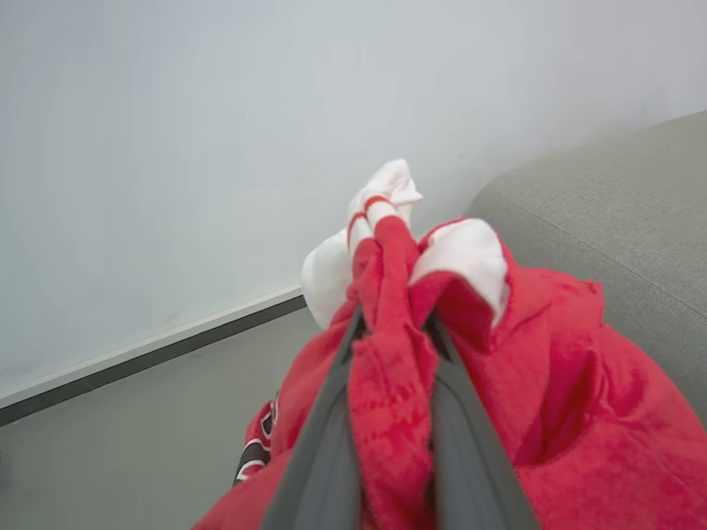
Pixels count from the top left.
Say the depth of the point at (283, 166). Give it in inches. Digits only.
26.6

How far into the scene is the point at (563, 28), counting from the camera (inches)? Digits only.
30.3

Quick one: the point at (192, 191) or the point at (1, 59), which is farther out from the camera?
point at (192, 191)

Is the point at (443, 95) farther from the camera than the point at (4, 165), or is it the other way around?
point at (443, 95)

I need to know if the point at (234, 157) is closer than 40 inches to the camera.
yes

